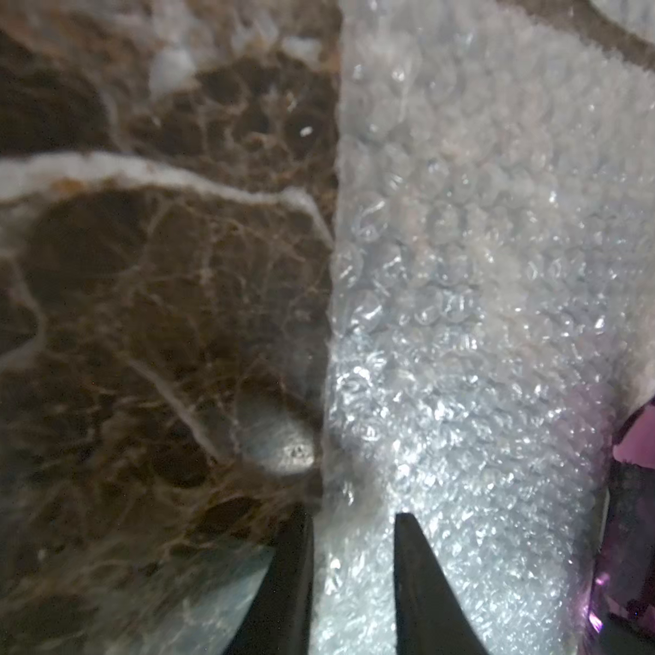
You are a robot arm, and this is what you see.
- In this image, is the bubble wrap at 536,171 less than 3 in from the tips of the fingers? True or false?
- False.
